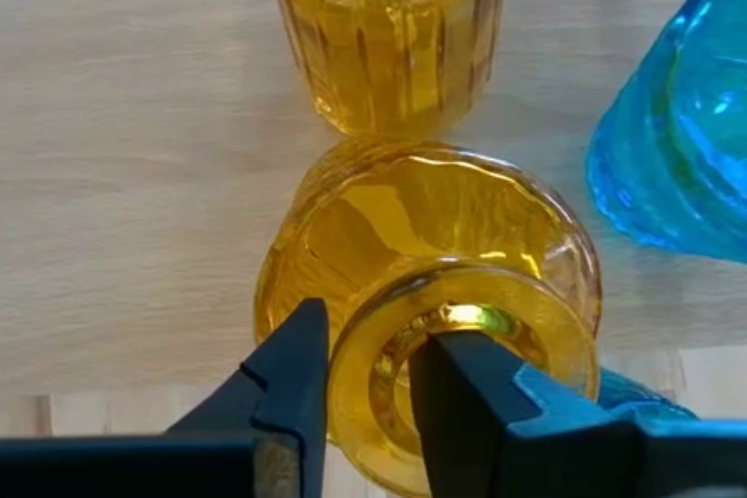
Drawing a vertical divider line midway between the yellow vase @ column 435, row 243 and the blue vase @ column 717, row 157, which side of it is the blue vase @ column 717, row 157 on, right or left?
Right.
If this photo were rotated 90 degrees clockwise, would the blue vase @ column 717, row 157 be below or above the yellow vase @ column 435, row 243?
Below.
